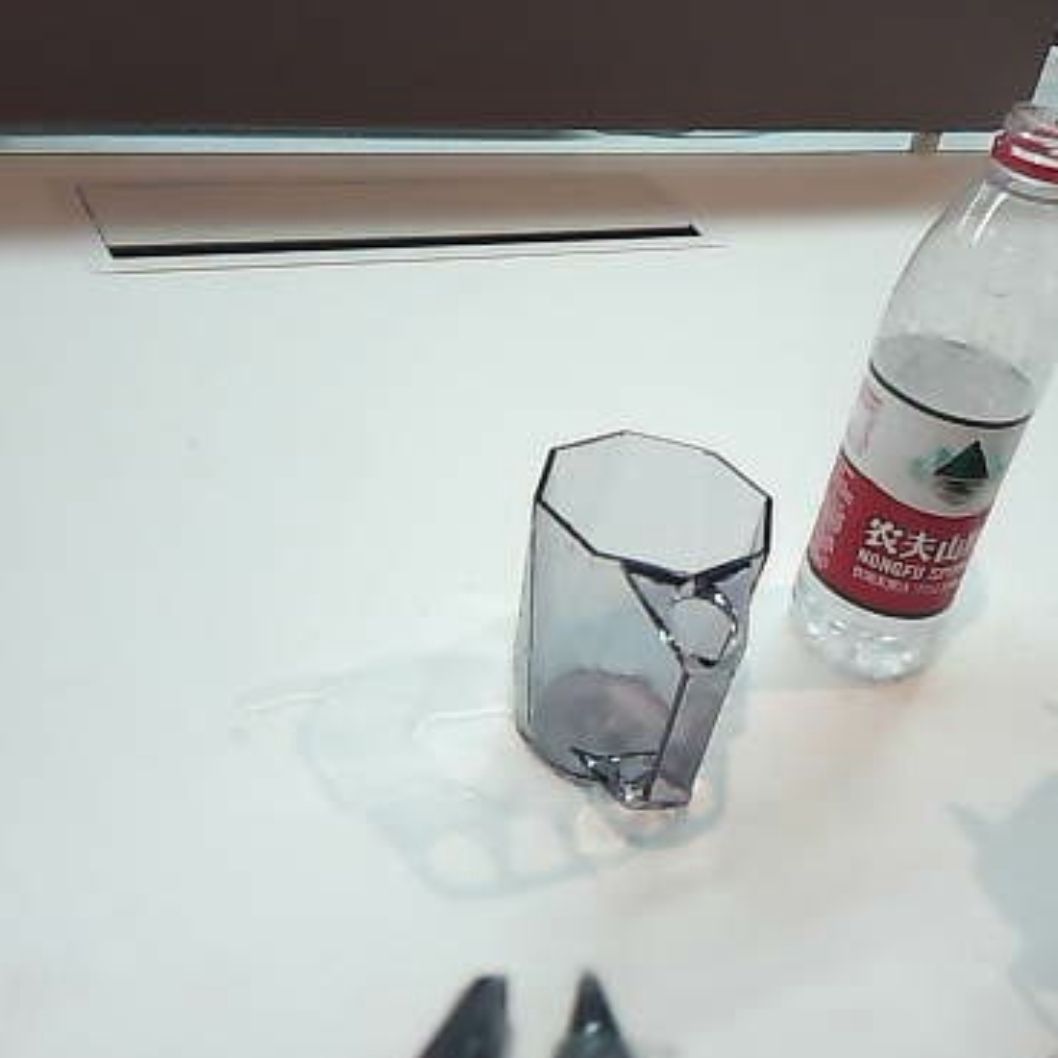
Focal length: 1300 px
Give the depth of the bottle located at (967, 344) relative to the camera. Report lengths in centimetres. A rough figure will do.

46 centimetres.

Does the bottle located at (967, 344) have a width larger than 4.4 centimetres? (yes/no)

Yes.

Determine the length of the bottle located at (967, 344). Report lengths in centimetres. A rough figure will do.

23 centimetres.

